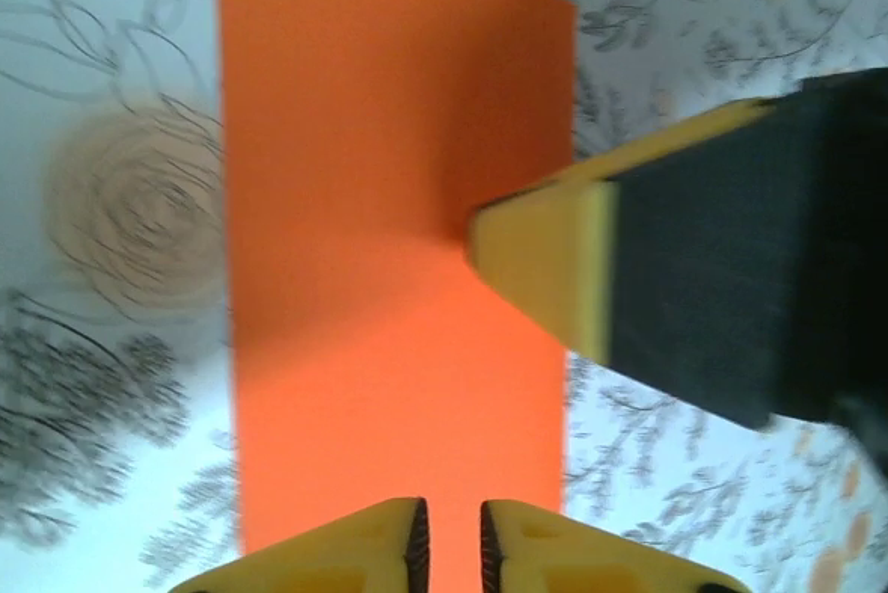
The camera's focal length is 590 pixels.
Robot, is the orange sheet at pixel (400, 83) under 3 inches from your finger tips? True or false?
False
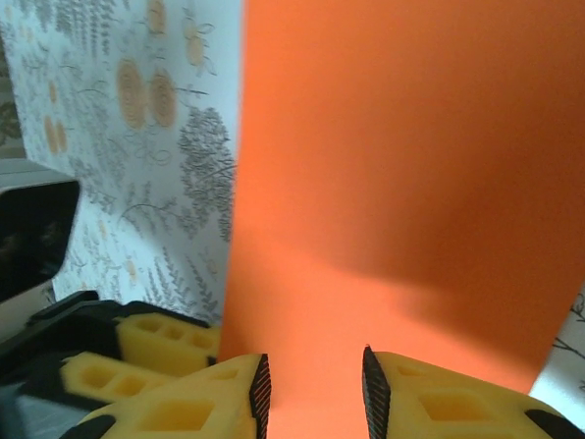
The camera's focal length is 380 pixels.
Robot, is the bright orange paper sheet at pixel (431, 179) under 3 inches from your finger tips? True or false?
True
